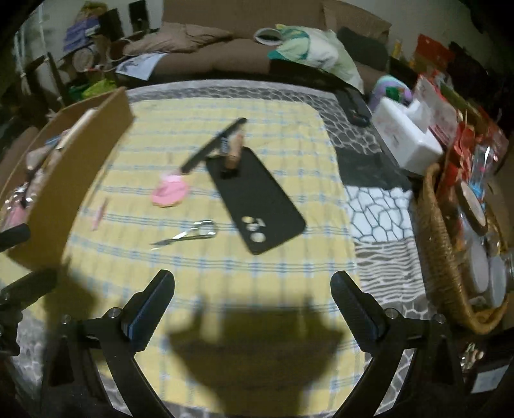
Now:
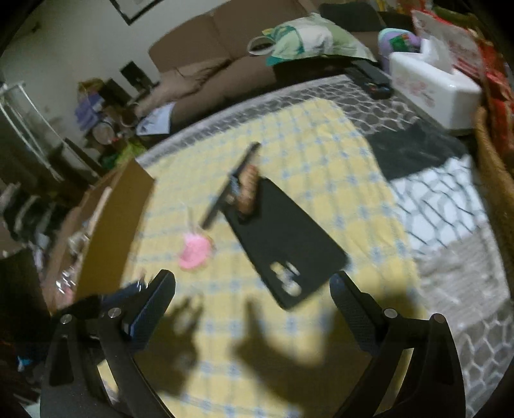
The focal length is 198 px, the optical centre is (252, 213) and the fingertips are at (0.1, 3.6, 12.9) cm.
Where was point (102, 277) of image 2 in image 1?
[61, 197]
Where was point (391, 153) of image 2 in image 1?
[351, 166]
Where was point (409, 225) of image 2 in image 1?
[353, 219]
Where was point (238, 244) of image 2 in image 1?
[216, 193]
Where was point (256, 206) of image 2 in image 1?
[238, 167]
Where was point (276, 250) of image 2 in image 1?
[249, 206]
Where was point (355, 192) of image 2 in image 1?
[318, 182]
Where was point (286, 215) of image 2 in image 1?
[261, 182]
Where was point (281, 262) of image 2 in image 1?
[252, 216]
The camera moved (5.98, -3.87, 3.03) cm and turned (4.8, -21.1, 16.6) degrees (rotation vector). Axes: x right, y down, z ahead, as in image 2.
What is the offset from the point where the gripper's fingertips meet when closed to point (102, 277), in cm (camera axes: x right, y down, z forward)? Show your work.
Same point in image 1: (61, 197)
Lens distortion: too large to triangulate
Depth by eye ≈ 23.3 cm
Right of the camera ≈ -23.6 cm
Down from the camera ≈ 10.1 cm
Offset = (right, down, depth) - fingertips = (-23.6, 10.1, 23.3) - (0.1, 3.6, 12.9) = (-23.7, 6.5, 10.4) cm
Would closing now pinch that exact spot? no
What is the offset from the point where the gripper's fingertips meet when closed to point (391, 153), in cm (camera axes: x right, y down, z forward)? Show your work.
Same point in image 1: (351, 166)
Lens distortion: too large to triangulate
Depth by eye ≈ 20.3 cm
Right of the camera ≈ 18.3 cm
Down from the camera ≈ -7.9 cm
Offset = (right, down, depth) - fingertips = (18.3, -7.9, 20.3) - (0.1, 3.6, 12.9) = (18.2, -11.5, 7.4) cm
Would closing now pinch that exact spot? no
